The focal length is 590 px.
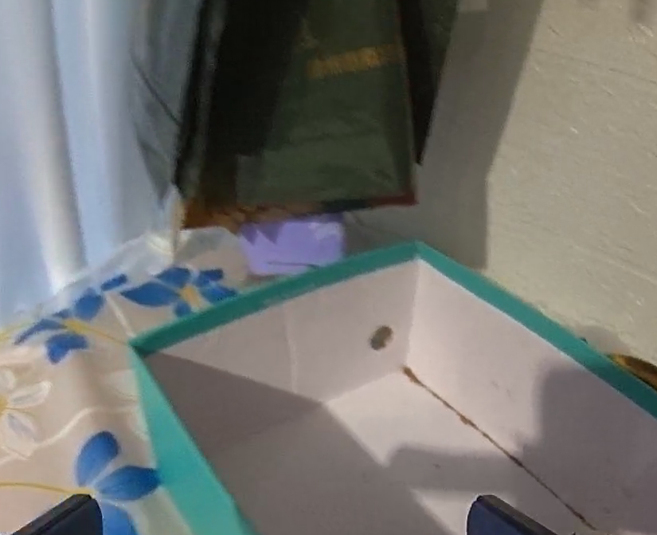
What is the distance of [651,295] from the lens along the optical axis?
0.46 meters

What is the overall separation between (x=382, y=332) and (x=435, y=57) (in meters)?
0.19

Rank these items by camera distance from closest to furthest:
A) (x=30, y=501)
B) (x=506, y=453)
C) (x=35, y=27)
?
(x=30, y=501) < (x=506, y=453) < (x=35, y=27)

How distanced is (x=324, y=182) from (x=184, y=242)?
0.26 m

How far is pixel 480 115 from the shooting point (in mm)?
513

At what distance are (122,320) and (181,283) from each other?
0.256 feet

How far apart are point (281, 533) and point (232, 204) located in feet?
0.71

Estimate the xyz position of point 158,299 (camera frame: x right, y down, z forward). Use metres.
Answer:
(-0.154, 0.027, 0.525)

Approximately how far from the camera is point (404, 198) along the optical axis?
392mm

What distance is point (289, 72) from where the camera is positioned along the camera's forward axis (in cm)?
33.6

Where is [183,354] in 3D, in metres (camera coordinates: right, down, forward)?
(-0.079, 0.047, 0.319)

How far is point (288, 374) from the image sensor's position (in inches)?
14.91

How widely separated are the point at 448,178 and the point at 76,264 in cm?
36.3

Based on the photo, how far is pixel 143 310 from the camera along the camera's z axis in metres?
0.51

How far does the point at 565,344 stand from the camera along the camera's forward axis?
31.9cm

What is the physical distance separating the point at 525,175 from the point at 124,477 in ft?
1.33

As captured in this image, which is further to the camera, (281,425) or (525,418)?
(281,425)

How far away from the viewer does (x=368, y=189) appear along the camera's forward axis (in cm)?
35.1

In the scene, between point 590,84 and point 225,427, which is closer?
point 225,427

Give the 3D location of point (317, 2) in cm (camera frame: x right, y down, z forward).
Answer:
(-0.4, -14.8, 30.9)

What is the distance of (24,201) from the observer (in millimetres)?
469

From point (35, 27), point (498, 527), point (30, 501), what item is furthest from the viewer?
point (35, 27)

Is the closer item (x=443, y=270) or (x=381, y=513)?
(x=381, y=513)
